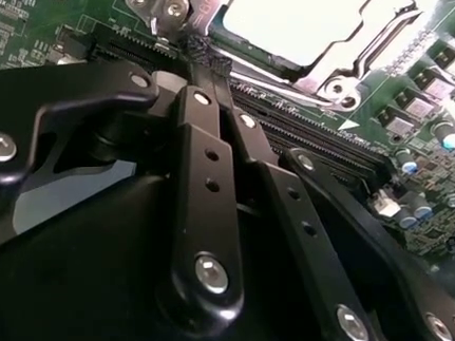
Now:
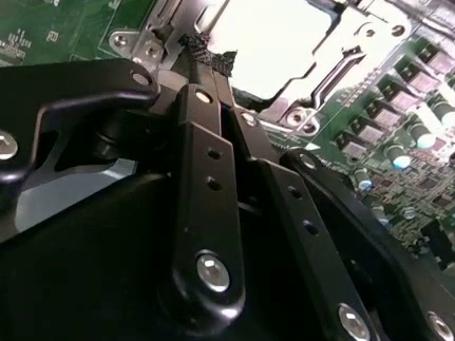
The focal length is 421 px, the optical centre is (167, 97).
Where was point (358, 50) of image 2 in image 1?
[412, 7]
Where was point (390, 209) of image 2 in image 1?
[432, 196]
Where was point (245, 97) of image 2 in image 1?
[278, 65]
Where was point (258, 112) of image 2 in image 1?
[292, 82]
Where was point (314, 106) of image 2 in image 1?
[356, 75]
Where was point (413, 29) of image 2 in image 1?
out of view
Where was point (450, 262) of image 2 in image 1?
out of view
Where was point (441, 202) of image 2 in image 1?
out of view
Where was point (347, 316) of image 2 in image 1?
on the gripper
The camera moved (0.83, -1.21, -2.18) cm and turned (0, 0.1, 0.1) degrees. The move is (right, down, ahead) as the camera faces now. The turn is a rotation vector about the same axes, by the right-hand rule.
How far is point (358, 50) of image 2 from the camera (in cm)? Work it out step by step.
Same point in image 1: (412, 7)
Lens distortion: small
Corrected for the turn = (412, 7) rotated by (0, -0.1, -0.1) degrees = (411, 7)
Parallax in x = 411 - 358 = 53 px
Pixels from centre = 411 - 167 = 244 px
Depth = (focal length * move right - pixels from centre * move ahead) / parallax = (421 * 0.83 - 244 * (-2.18)) / 53 = (349.43 - (-531.92)) / 53 = 881.35 / 53 = 16.6 cm
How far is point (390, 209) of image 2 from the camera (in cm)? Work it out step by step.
Same point in image 1: (432, 196)
Lens distortion: too large to triangulate
Estimated depth: about 22.1 cm
